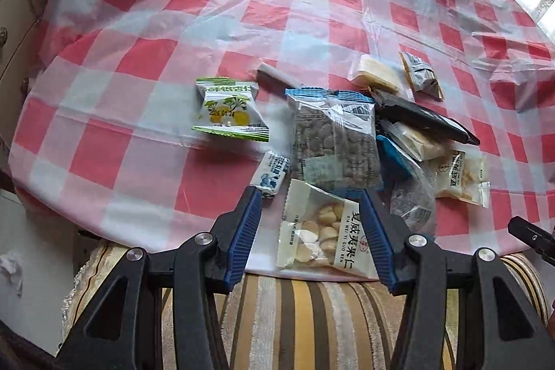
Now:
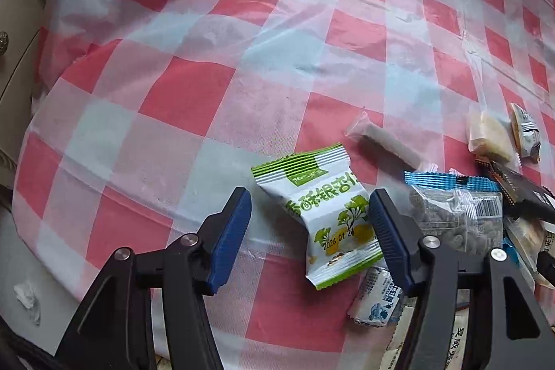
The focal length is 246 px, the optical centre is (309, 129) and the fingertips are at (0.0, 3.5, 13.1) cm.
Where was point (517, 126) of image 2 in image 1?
[408, 68]
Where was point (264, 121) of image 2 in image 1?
[194, 69]
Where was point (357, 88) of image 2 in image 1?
[260, 47]
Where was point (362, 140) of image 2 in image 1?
[258, 74]
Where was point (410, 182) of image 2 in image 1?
[288, 93]
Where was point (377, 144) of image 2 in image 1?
[269, 75]
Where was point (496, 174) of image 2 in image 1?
[373, 93]
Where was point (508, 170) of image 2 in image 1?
[390, 94]
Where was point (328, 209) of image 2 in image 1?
[220, 94]
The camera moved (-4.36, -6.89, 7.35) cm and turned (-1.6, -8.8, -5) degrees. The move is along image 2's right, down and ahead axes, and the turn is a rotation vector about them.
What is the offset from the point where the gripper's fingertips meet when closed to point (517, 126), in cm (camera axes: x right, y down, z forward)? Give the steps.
Same point in image 1: (408, 68)
Lens distortion: too large to triangulate
Estimated depth ≈ 18.7 cm
Right of the camera ≈ 21.7 cm
Down from the camera ≈ -0.3 cm
From the fingertips = (right, down, depth) − fingertips = (21.7, -0.3, 18.7) − (0.0, 3.5, 13.1) = (21.7, -3.8, 5.6) cm
Is that point where the fingertips would close? no
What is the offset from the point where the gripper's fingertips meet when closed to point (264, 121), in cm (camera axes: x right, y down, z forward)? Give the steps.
Same point in image 1: (194, 69)
Lens distortion: too large to triangulate
Estimated depth ≈ 15.8 cm
Right of the camera = (x − centre x) × depth / focal length = (264 − 309) × 15.8 / 246 = -2.9 cm
Down from the camera = (y − centre y) × depth / focal length = (121 − 129) × 15.8 / 246 = -0.5 cm
From the fingertips = (right, down, depth) − fingertips = (-2.9, -0.5, 15.8) − (0.0, 3.5, 13.1) = (-2.9, -4.0, 2.7) cm
Is that point where the fingertips would close? no
